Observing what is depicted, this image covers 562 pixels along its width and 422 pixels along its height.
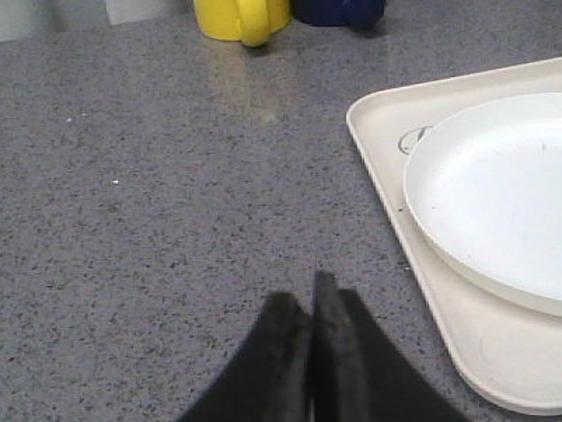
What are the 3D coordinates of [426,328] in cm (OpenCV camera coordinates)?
(6.8, 5.5, 32.1)

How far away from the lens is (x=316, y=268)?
1.189ft

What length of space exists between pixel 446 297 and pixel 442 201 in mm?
73

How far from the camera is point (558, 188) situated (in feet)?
1.256

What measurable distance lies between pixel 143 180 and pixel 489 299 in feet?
0.763

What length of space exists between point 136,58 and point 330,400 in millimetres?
545

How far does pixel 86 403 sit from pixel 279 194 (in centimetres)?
16.4

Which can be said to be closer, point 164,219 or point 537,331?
point 537,331

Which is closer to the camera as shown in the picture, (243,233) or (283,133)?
(243,233)

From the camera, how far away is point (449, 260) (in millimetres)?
340

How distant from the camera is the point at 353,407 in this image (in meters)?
0.083

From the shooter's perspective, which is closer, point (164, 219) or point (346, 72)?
point (164, 219)

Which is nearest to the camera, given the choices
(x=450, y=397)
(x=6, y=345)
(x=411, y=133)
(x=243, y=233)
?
(x=450, y=397)

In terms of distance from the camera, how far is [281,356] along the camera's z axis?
9.6 cm

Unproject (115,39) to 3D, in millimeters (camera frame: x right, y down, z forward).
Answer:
(-153, -159, 641)

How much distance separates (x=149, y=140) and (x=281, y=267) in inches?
6.74

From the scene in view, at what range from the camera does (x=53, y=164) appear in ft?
1.564

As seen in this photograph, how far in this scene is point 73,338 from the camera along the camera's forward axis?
0.346 metres

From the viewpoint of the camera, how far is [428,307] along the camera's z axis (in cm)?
33.1

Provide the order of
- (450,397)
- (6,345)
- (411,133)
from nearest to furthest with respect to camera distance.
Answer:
(450,397), (6,345), (411,133)

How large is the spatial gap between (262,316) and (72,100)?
48.4 cm

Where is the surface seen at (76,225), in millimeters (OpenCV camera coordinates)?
(-122, 8, 419)

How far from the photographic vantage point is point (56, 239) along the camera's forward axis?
410 mm
